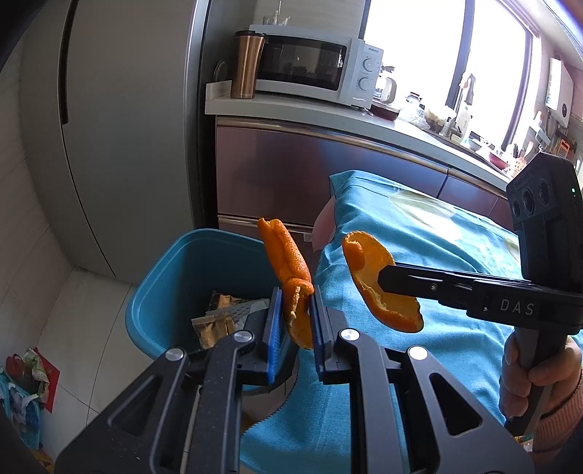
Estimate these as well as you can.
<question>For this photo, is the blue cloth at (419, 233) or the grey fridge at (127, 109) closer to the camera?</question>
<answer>blue cloth</answer>
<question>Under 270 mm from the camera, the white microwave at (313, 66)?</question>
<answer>no</answer>
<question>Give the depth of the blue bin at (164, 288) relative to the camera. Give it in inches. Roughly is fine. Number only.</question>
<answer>10</answer>
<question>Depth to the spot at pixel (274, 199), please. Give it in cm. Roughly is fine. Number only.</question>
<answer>67</answer>
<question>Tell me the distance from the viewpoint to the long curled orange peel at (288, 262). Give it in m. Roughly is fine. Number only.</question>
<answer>0.14</answer>
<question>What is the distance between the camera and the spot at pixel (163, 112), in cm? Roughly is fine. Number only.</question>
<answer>40</answer>
